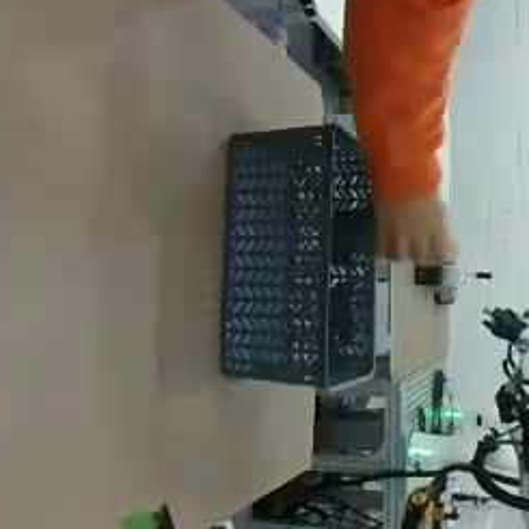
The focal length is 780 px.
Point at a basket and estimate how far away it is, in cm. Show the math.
Position in the image: (301, 208)
Opposite edges: (297, 130), (297, 383)
Span in the image = 383 - 130 = 253 px
Real span ~ 27.8 cm
Depth = focal length * real span / span in the image = 780 * 27.8 / 253 = 85.7 cm
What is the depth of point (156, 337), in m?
0.72
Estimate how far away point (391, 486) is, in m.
2.72
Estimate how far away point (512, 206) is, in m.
4.64
